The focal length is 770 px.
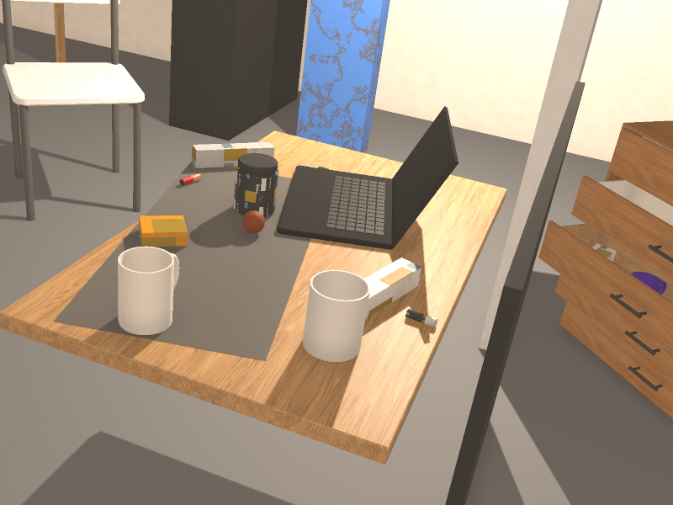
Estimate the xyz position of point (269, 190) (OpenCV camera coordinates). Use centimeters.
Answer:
(-12.9, -11.9, 147.9)

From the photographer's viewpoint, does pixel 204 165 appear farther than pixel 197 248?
Yes

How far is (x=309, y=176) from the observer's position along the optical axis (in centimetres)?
168.9

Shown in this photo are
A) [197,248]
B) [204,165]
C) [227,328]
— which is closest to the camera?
[227,328]

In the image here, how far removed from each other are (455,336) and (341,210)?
3.398 ft

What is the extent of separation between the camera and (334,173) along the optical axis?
67.73 inches

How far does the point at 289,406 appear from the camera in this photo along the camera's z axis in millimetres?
1022

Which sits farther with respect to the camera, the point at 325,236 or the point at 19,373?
the point at 19,373

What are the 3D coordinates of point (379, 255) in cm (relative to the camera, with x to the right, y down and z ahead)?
(8.1, 0.5, 143.1)

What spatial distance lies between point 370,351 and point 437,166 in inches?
17.59

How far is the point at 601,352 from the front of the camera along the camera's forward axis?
2.421 meters

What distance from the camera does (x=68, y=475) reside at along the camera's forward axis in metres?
1.741

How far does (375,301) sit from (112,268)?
0.438m

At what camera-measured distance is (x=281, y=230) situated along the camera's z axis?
57.09 inches

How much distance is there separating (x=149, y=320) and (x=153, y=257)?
9.6cm

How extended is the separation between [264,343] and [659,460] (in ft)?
4.560

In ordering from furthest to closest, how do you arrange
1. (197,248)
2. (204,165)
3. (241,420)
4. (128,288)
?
(241,420) > (204,165) > (197,248) > (128,288)

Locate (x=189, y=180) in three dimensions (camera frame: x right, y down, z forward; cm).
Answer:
(-30.5, -14.9, 159.5)

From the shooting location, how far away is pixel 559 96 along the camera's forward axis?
6.597 ft

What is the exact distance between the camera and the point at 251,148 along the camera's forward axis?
5.612 ft

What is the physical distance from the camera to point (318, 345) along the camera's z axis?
43.85 inches

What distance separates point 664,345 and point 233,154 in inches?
46.85

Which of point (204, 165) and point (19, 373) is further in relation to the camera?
point (19, 373)
